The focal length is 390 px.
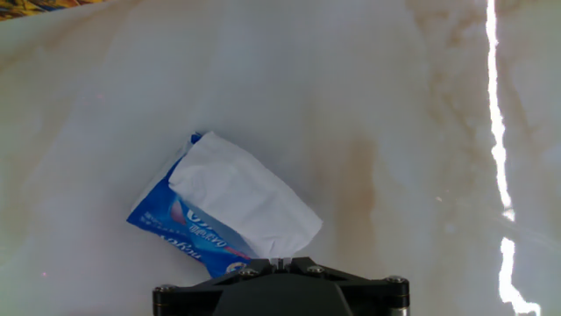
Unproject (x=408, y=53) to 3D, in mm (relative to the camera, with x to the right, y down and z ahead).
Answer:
(117, -102, 371)

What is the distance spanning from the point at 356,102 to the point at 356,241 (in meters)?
0.14

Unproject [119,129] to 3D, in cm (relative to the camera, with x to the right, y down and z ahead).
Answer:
(-14.6, -3.0, 35.4)

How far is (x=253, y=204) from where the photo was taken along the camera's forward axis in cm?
32.4

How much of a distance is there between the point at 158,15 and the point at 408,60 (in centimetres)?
22.9

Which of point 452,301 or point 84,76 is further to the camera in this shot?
point 452,301

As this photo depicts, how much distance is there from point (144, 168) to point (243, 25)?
156 mm

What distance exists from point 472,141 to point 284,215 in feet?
0.67

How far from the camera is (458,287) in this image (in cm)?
40.6

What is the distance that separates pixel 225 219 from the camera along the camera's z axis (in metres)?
0.31

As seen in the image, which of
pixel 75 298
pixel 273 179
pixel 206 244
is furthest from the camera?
pixel 75 298

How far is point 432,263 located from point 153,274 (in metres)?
0.27

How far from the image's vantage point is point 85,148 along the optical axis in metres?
0.35

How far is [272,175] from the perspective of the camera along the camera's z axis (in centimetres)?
35.0

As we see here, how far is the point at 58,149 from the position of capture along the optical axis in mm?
351

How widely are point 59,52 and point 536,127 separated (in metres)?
0.45

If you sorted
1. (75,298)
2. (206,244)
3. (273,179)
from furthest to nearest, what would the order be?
(75,298)
(273,179)
(206,244)

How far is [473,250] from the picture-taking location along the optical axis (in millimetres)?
403

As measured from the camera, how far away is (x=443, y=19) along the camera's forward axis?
370 mm

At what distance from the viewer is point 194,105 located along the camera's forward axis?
0.36 meters

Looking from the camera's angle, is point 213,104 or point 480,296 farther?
point 480,296

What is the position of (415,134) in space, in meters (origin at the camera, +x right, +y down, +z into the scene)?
(0.126, -0.028, 0.382)

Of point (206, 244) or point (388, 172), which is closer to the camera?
point (206, 244)
